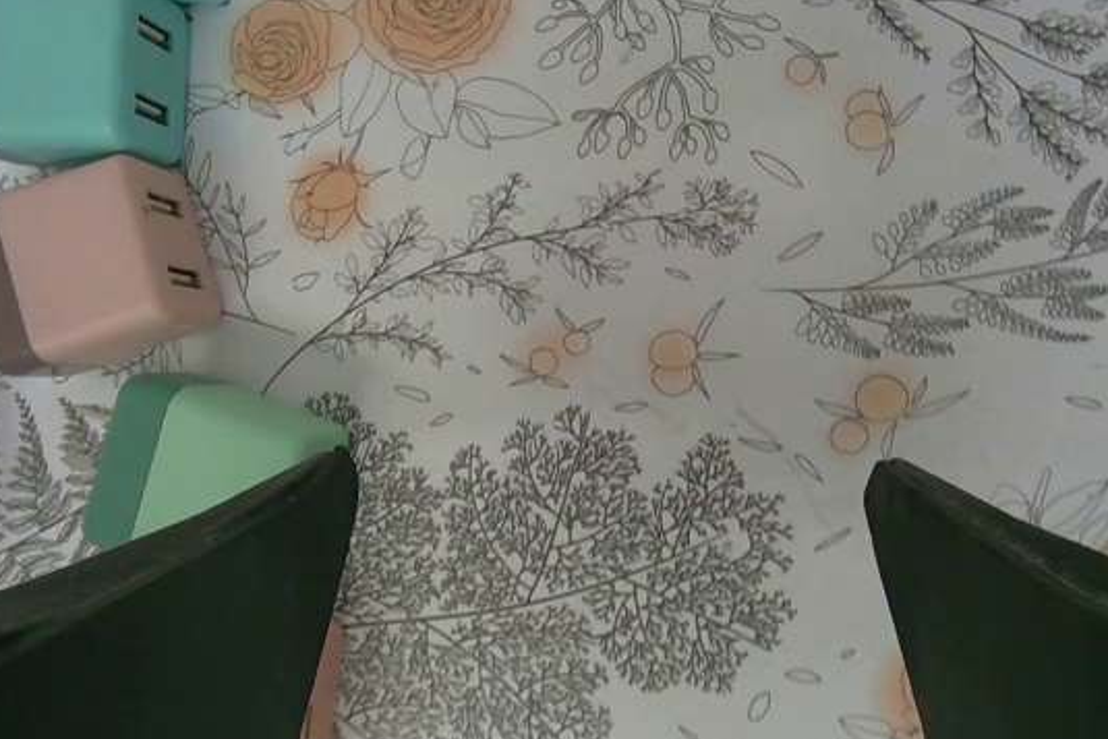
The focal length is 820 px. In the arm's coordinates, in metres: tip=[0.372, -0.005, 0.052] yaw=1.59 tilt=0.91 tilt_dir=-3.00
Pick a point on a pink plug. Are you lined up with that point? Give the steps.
Pink plug: at (88, 261)
Where the gripper would land if it went straight down: (638, 459)
Gap right in the picture ≈ -0.118 m
Gap up in the picture ≈ 0.044 m
Picture right, in the arm's axes = (cos(yaw), sin(yaw)) = (cos(1.59), sin(1.59)) = (-0.019, 1.000)
Picture up, in the arm's axes = (-sin(yaw), cos(yaw)) = (-1.000, -0.019)
Move = gap right × picture right + gap up × picture up = -0.118 × (-0.019, 1.000) + 0.044 × (-1.000, -0.019) = (-0.042, -0.119) m
New position = tip + move = (0.372, -0.005) + (-0.042, -0.119) = (0.330, -0.124) m
Distance to move = √((-0.042)² + (-0.119)²) = 0.126 m
Lined up (within 0.02 m)? 0.126 ≥ 0.02, so no
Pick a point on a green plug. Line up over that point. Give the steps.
Green plug: at (201, 448)
Where the gripper would land if it went straight down: (638, 459)
Gap right in the picture ≈ -0.090 m
Gap up in the picture ≈ 0.004 m
Picture right, in the arm's axes = (cos(yaw), sin(yaw)) = (cos(1.59), sin(1.59)) = (-0.019, 1.000)
Picture up, in the arm's axes = (-sin(yaw), cos(yaw)) = (-1.000, -0.019)
Move = gap right × picture right + gap up × picture up = -0.090 × (-0.019, 1.000) + 0.004 × (-1.000, -0.019) = (-0.002, -0.090) m
New position = tip + move = (0.372, -0.005) + (-0.002, -0.090) = (0.370, -0.095) m
Distance to move = √((-0.002)² + (-0.090)²) = 0.090 m
Already lined up (within 0.02 m)? 0.090 ≥ 0.02, so no
